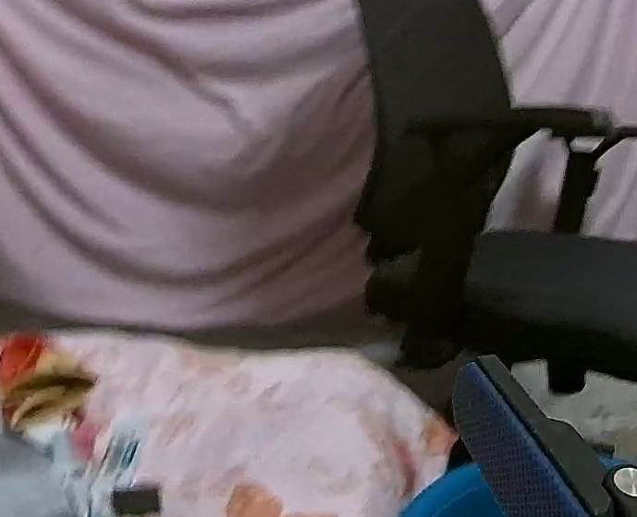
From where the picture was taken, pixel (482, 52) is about 0.95 m away.
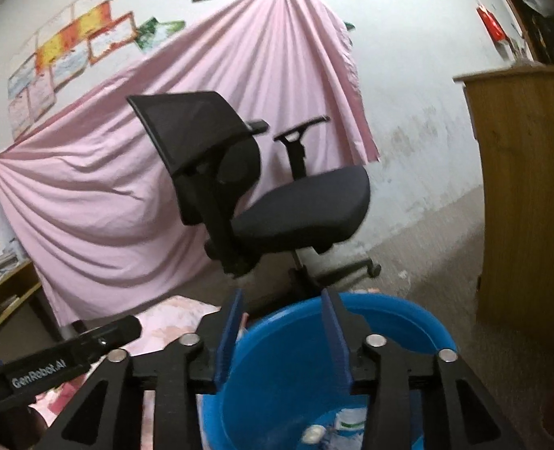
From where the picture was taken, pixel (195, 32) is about 0.81 m away.
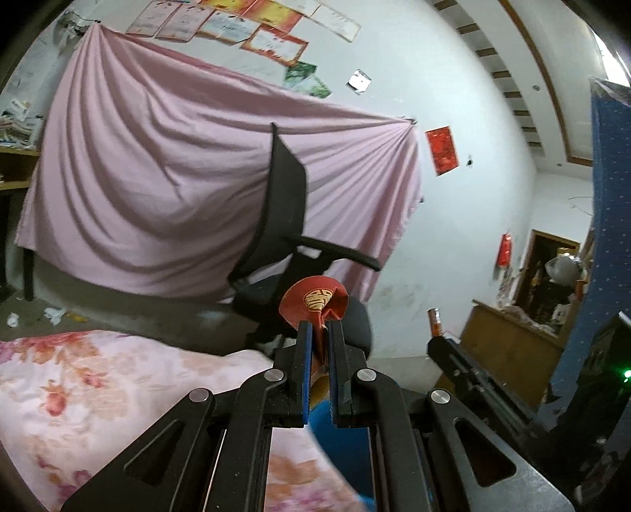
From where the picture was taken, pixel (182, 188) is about 0.81 m away.
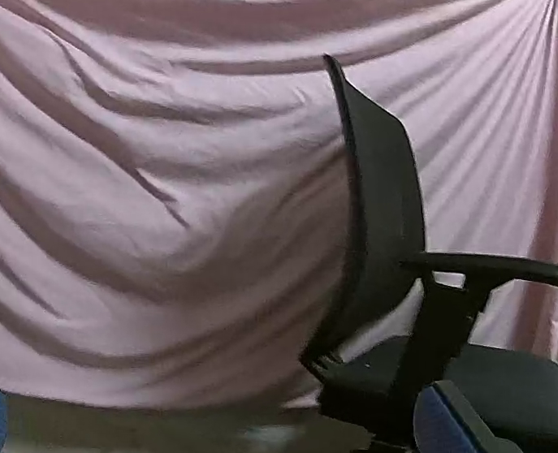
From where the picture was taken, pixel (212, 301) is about 1.07 m away.
